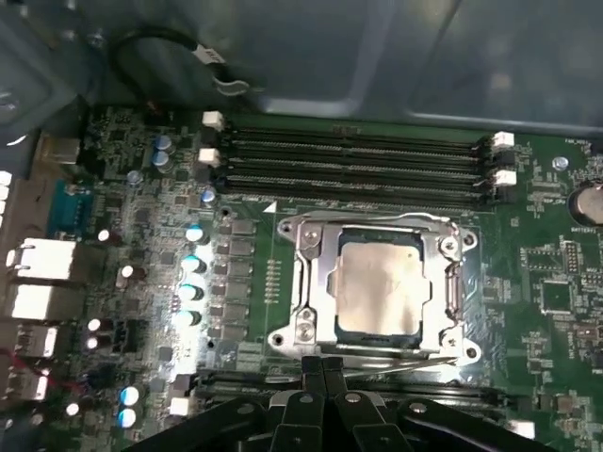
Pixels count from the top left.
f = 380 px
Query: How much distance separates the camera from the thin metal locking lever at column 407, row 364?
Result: Maybe 7.0 in.
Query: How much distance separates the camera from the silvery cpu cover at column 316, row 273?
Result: Maybe 7.2 in.
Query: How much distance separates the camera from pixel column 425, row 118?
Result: Maybe 7.9 in.
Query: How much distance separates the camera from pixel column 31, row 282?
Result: Maybe 6.2 in.
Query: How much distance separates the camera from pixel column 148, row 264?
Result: Maybe 7.4 in.
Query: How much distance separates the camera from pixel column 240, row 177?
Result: Maybe 7.7 in.
